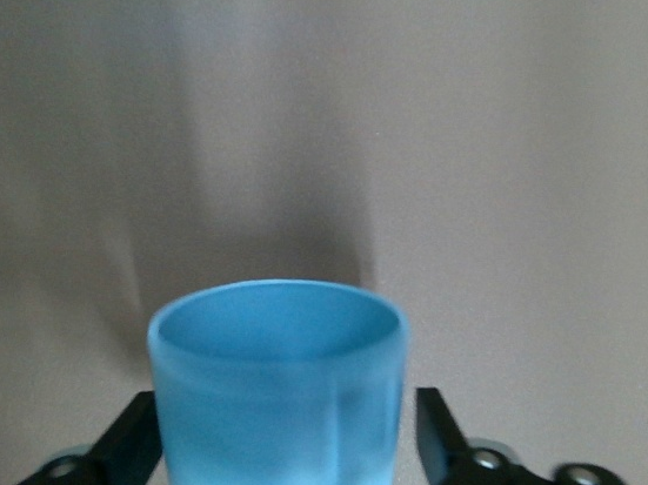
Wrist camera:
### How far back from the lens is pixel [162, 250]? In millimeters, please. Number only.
163

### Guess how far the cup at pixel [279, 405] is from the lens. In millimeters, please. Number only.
109

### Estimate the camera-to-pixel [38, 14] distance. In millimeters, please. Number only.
149

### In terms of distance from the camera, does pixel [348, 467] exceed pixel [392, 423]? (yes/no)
no

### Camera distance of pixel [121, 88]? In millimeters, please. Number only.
155

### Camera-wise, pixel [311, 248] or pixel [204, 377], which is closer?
pixel [204, 377]

